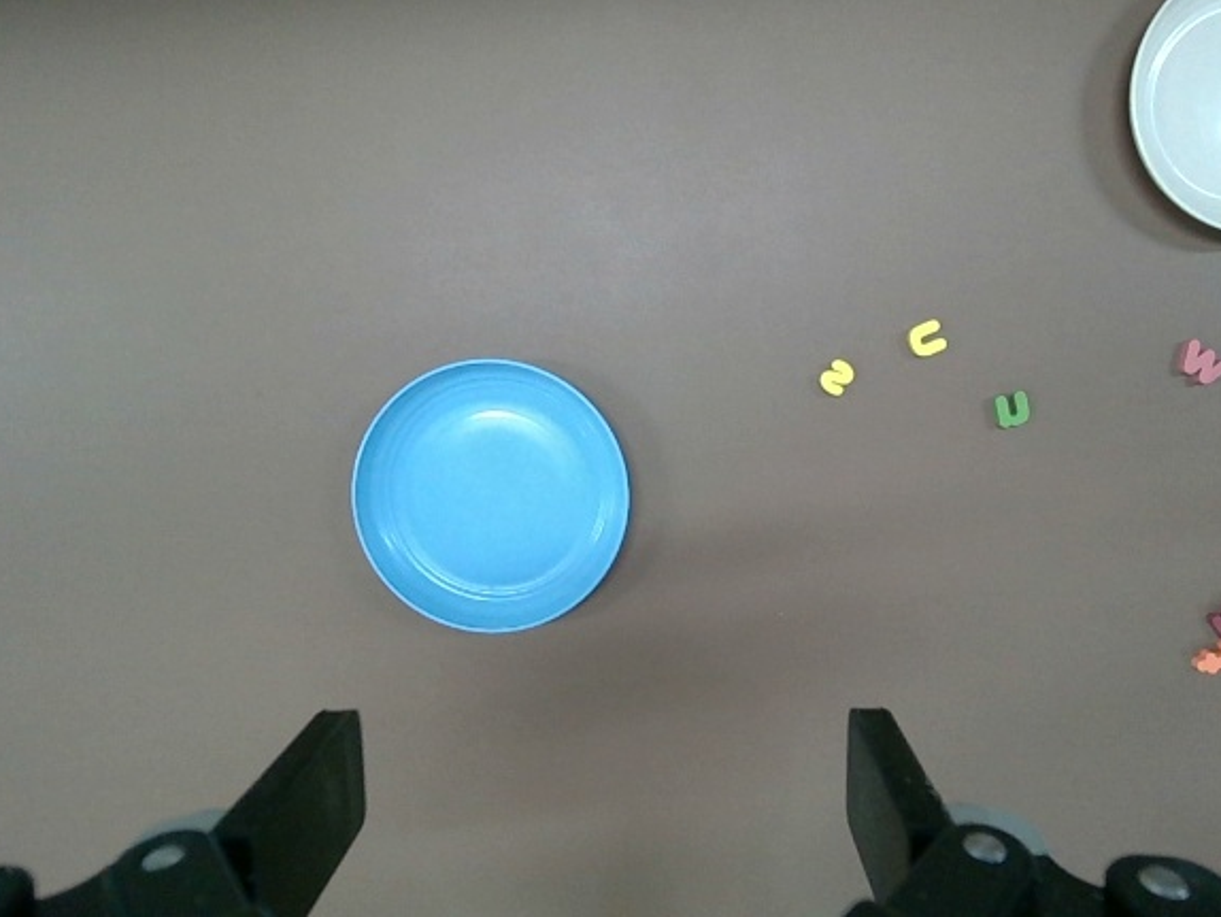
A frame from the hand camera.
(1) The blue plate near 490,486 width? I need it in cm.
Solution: Around 19.8 cm across.
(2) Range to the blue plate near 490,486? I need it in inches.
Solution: The blue plate near 490,486 sits about 23.9 in away.
